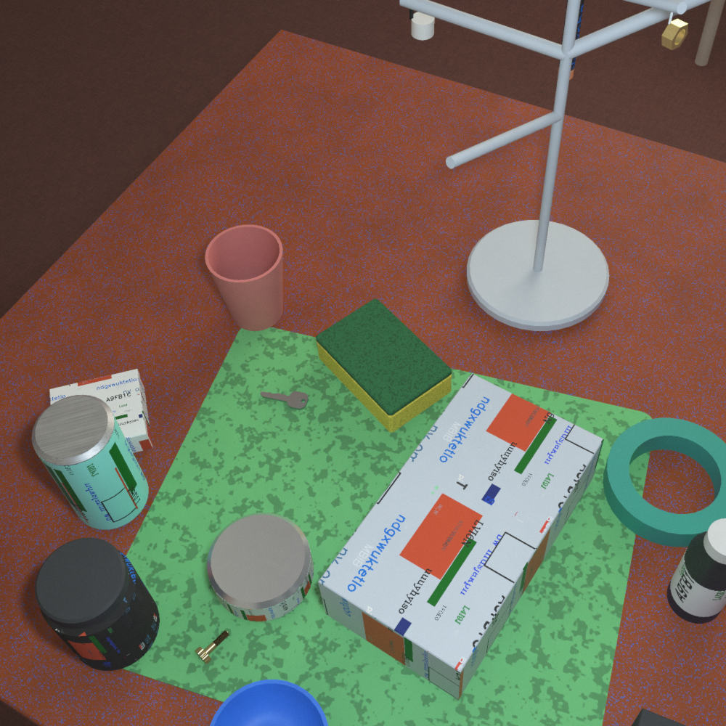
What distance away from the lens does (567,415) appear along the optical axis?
0.87m

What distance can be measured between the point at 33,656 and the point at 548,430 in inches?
18.11

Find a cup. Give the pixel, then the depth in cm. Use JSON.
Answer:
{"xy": [247, 262], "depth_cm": 94.8}

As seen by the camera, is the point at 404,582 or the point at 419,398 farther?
the point at 419,398

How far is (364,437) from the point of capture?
2.857ft

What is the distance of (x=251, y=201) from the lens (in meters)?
1.06

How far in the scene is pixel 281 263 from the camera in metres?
0.90

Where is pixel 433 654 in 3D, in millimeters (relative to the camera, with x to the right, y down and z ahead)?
(50, 210, 682)

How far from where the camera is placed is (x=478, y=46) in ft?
7.26

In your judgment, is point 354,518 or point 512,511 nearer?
point 512,511

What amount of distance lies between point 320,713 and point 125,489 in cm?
24.7

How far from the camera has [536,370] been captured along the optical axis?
90.5 cm

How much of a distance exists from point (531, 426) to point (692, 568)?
0.17 m

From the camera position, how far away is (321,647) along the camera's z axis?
758 millimetres

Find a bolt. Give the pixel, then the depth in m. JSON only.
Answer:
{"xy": [210, 647], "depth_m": 0.753}

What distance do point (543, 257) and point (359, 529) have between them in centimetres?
36.0

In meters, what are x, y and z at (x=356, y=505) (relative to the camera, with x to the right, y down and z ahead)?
(-0.005, 0.125, 0.830)

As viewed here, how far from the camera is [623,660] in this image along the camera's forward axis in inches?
29.10
